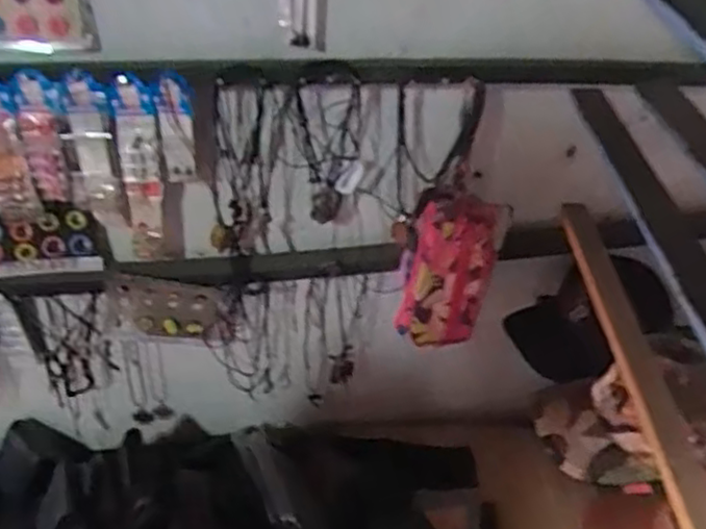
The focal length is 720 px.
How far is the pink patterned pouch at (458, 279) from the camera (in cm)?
91.1
